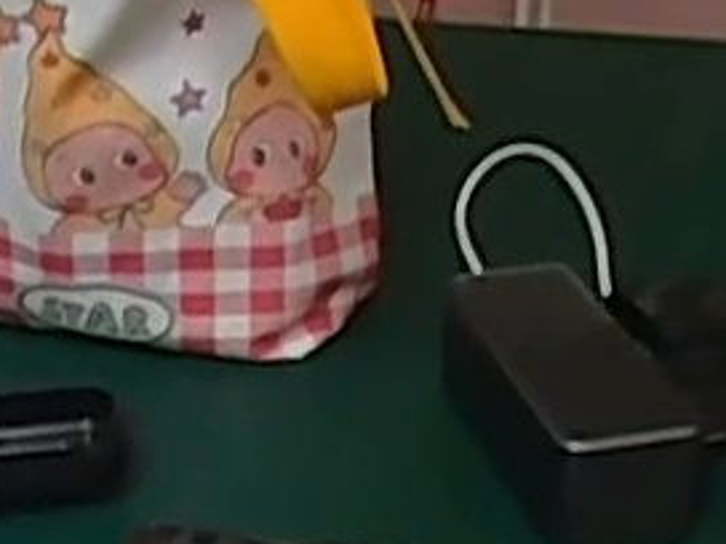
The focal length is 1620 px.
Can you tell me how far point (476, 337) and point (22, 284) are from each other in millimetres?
188

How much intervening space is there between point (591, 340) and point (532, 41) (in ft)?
1.376

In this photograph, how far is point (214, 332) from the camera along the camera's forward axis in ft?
2.209

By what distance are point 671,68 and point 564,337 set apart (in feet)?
1.499

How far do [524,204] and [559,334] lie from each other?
125 millimetres

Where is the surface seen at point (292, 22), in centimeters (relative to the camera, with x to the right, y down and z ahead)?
(-2.4, -8.3, 54.6)

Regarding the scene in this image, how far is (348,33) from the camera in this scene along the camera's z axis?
0.557 meters

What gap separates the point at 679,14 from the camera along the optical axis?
6.814 ft

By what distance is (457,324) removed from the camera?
63.6cm

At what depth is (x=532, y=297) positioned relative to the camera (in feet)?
2.073

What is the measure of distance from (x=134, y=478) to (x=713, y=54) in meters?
0.563

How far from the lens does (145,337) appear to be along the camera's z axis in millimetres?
675

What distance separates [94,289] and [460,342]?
150 mm

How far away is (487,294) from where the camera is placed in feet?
2.092

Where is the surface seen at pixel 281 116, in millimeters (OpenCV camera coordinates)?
(-32, -61, 638)

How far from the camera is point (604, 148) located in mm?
1115

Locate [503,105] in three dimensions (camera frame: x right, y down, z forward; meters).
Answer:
(0.088, -0.105, 1.051)

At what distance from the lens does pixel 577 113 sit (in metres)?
1.078
